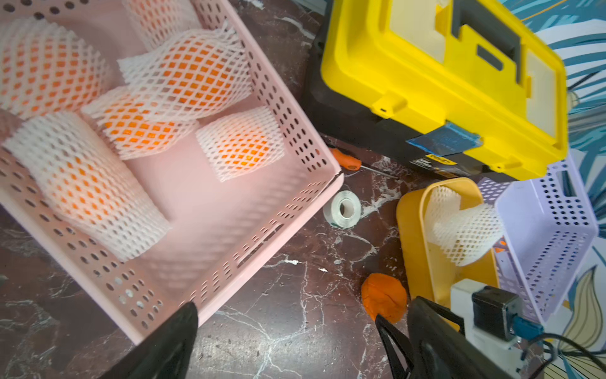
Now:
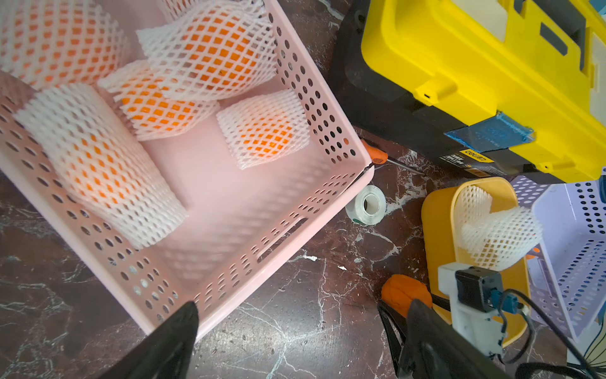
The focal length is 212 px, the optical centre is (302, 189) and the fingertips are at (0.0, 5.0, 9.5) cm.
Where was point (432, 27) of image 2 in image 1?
[378, 53]
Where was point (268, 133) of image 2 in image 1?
[244, 147]
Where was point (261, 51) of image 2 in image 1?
[235, 73]
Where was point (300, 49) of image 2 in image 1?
[270, 70]
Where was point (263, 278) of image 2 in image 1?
[241, 281]
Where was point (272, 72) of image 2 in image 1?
[248, 91]
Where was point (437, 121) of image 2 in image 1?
[398, 130]
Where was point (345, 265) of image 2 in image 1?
[326, 267]
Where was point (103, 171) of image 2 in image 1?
[87, 190]
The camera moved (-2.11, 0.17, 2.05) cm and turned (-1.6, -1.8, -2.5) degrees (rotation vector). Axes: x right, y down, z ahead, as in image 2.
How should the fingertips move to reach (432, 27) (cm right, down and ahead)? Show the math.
Same point in image 1: (378, 53)
Lens distortion: small
With the camera's turn undone = (378, 53) rotated by (1.6, 1.8, 2.5) degrees = (393, 46)
Disparity in x = 393 - 432 = -39 px
Pixels from centre = 393 - 302 = 91 px
Depth = (focal length · move right - pixels from centre · move ahead) / disparity = (212 · (-2.11) - 91 · 2.05) / (-39) = (-447.32 - 186.55) / (-39) = -633.87 / (-39) = 16.3 cm
Right of the camera ≈ 10.0 cm
Down from the camera ≈ -11.7 cm
Offset = (right, down, depth) - fingertips = (10.0, -11.7, 16.3) - (0.0, 5.0, 9.5) = (10.0, -16.7, 6.8) cm
Between the fingers? no
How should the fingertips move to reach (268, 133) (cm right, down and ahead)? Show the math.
Same point in image 1: (244, 147)
Lens distortion: small
With the camera's turn undone = (244, 147) rotated by (1.6, 1.8, 2.5) degrees = (253, 139)
Disparity in x = 253 - 268 = -15 px
Pixels from centre = 253 - 302 = -49 px
Depth = (focal length · move right - pixels from centre · move ahead) / disparity = (212 · (-2.11) - (-49) · 2.05) / (-15) = (-447.32 - (-100.45)) / (-15) = -346.87 / (-15) = 23.1 cm
Right of the camera ≈ -3.7 cm
Down from the camera ≈ -5.7 cm
Offset = (right, down, depth) - fingertips = (-3.7, -5.7, 23.1) - (0.0, 5.0, 9.5) = (-3.7, -10.7, 13.6) cm
Between the fingers? no
